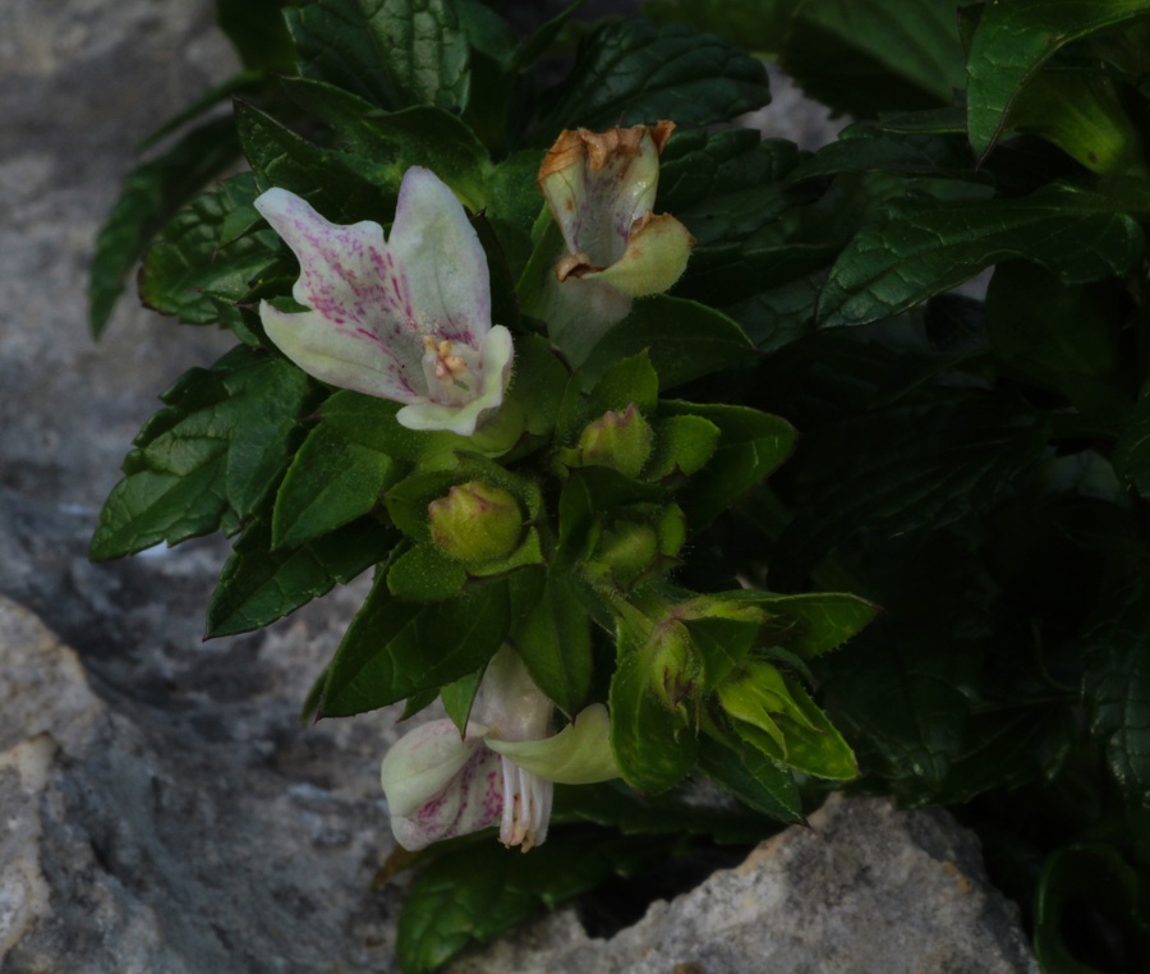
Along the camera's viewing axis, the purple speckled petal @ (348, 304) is 16.0 centimeters out.
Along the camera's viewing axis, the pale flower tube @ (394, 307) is 16.1 centimeters out.
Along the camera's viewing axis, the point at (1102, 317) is 18.4 centimeters out.
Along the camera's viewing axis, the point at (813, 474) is 19.5 centimeters out.
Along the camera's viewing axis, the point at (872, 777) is 19.5 centimeters out.
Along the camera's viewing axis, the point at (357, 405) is 16.3 centimeters out.
